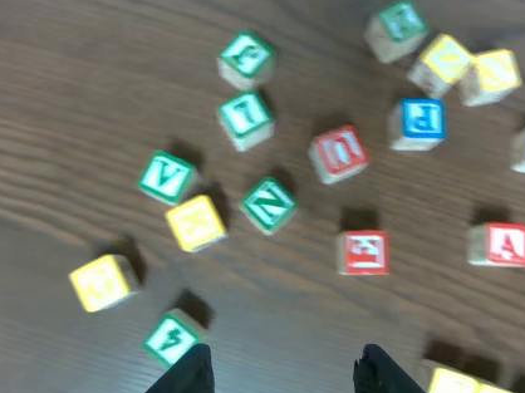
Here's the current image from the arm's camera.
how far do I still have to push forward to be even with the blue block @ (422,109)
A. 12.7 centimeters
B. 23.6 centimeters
B.
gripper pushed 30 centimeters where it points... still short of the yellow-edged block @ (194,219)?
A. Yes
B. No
B.
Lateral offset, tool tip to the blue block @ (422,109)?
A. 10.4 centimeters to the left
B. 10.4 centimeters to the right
B.
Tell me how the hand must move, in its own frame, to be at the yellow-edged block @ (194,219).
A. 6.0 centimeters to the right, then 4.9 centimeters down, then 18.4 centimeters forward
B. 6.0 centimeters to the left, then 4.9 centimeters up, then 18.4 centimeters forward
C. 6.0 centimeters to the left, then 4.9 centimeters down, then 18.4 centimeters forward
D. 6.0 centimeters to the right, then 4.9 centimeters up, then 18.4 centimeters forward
C.
